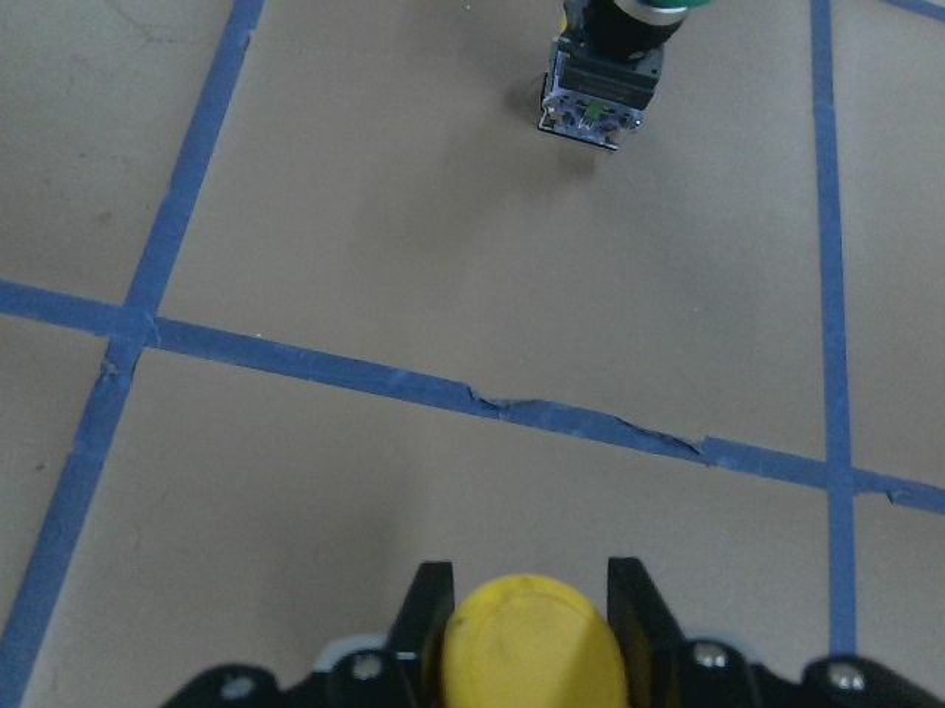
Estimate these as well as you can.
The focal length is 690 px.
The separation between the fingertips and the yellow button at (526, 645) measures 27 mm.
